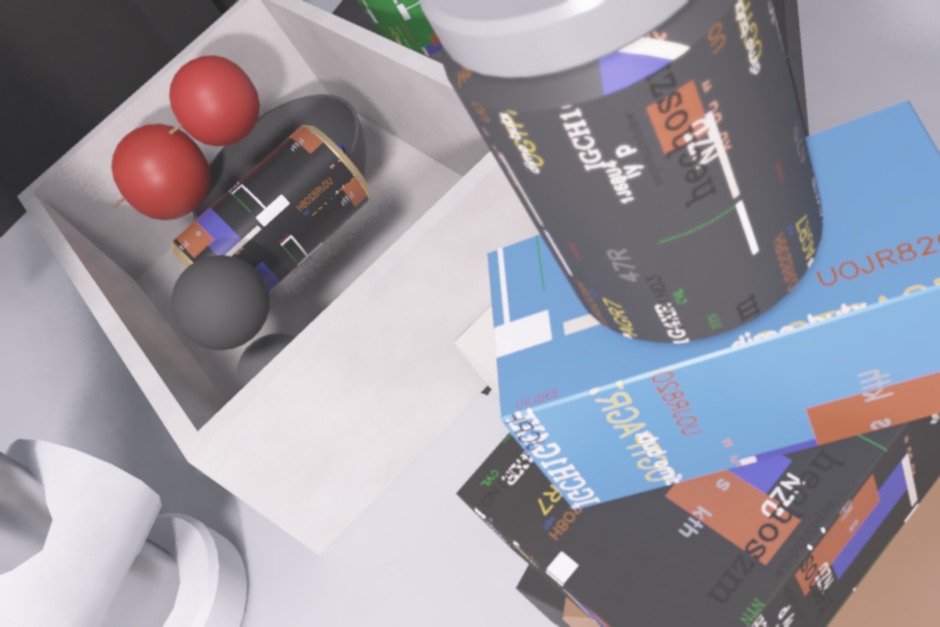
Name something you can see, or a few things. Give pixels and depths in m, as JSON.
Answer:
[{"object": "box", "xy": [756, 371], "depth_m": 0.260}, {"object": "can", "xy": [280, 208], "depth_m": 0.583}]

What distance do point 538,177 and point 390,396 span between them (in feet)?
1.051

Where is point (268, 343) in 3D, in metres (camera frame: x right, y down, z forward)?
(-0.129, 0.019, 0.590)

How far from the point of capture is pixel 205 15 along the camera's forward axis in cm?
82.6

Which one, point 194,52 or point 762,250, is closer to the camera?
point 762,250

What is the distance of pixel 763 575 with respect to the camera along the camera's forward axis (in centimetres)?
27.6

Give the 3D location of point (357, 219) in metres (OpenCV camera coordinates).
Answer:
(-0.086, -0.072, 0.712)

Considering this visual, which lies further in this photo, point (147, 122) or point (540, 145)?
point (147, 122)

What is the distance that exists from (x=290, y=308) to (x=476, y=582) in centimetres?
28.1

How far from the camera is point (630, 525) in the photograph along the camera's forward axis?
0.999 feet

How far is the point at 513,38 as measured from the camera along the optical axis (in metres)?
0.183

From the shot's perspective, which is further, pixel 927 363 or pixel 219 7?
pixel 219 7

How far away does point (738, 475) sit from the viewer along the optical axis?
0.978 feet

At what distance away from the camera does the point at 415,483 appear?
1.785 ft

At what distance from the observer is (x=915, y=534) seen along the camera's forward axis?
31.8 cm

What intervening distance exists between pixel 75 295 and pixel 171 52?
236 mm

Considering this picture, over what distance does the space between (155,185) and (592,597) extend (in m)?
0.490

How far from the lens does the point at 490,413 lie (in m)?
0.550
